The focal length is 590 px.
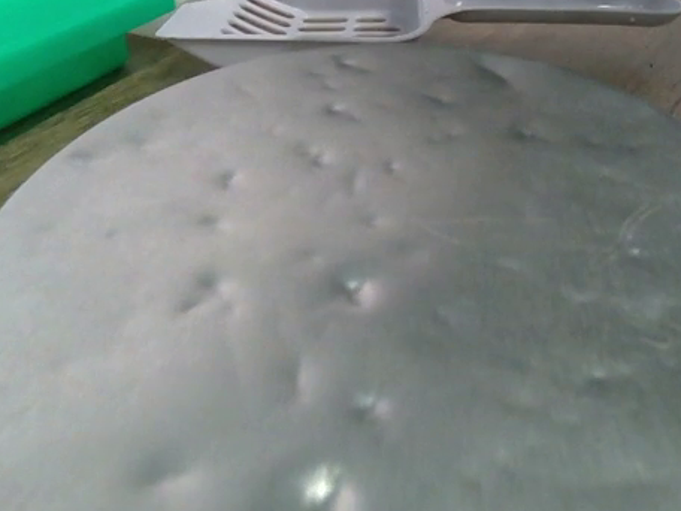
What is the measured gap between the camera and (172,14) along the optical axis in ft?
0.756

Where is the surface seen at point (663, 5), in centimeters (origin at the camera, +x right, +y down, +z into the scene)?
(13.7, -10.5, 23.4)

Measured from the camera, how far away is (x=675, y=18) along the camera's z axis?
0.789ft

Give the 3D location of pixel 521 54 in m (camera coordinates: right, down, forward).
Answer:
(0.074, -0.082, 0.232)

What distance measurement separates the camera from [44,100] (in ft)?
0.684

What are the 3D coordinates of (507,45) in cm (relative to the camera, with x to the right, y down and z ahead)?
(7.0, -8.8, 23.9)

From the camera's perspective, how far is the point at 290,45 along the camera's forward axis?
22.1cm

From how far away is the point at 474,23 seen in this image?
0.253 m

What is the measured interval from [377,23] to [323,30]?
25mm

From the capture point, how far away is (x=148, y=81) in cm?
23.1

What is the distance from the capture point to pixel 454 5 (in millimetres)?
239

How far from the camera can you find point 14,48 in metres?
0.179

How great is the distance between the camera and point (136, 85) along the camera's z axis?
23.0 cm
